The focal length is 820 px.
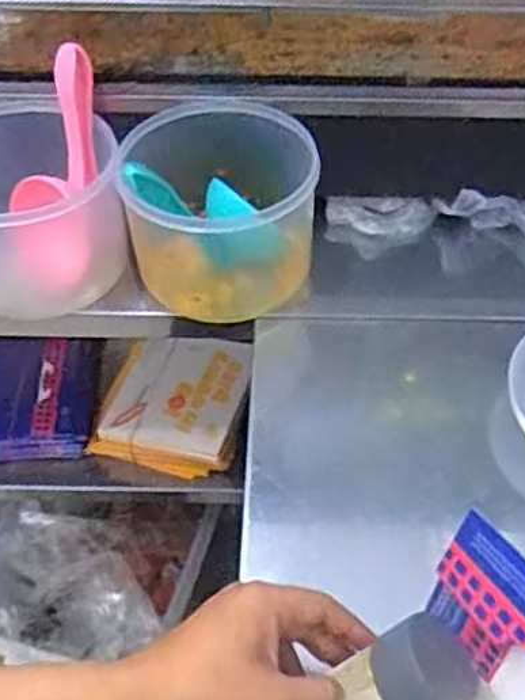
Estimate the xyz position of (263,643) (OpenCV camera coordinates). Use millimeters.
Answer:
(1, 158, 446)

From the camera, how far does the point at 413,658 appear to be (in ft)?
1.51

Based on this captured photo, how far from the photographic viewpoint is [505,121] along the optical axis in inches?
28.73

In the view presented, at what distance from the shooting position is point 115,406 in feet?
3.46

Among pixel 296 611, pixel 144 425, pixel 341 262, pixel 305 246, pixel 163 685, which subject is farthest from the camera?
pixel 144 425

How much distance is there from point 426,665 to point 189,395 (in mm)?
633

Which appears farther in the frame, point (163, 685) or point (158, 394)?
point (158, 394)

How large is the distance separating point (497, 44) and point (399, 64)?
0.09 meters

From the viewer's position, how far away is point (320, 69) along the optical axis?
30.23 inches

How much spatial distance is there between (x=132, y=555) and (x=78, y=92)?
670mm

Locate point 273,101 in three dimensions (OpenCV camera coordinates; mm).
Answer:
(10, -224, 736)

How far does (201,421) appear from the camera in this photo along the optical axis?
1020mm

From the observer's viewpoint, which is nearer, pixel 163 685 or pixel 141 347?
pixel 163 685

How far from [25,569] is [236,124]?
0.73 m

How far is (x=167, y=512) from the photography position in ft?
3.82

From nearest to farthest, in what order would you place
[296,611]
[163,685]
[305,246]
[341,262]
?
[163,685] < [296,611] < [305,246] < [341,262]

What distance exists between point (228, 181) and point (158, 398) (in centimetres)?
37.8

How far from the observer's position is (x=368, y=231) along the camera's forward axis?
0.81 meters

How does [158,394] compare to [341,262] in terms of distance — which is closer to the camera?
[341,262]

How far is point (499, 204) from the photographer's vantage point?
0.79m

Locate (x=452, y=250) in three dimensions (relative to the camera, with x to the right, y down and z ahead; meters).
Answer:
(0.191, -0.101, 0.820)

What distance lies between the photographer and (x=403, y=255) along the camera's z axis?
823mm

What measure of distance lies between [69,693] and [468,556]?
21.3cm
